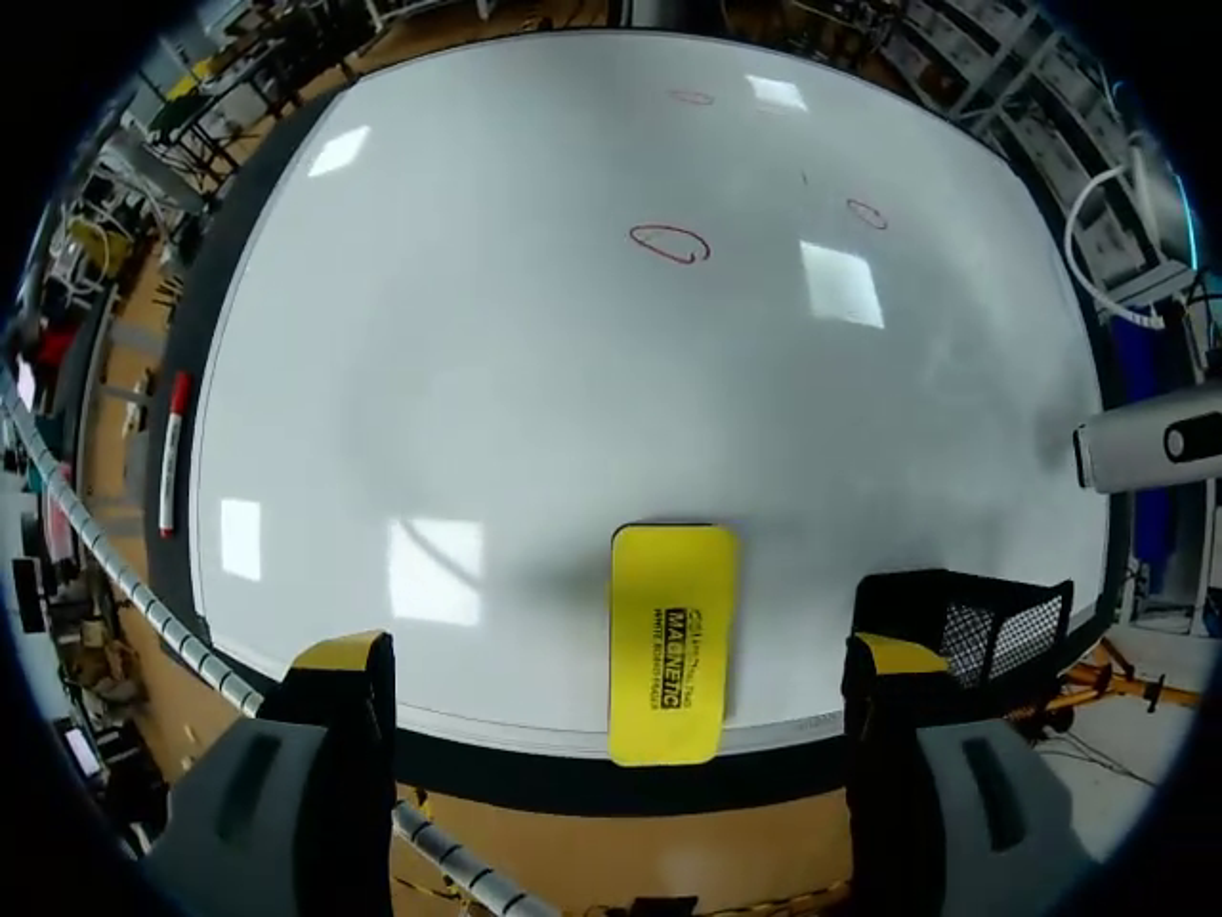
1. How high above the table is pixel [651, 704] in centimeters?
2.6 centimeters
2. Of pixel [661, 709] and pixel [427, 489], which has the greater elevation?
Pixel [661, 709]
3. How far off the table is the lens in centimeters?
17.9 centimeters
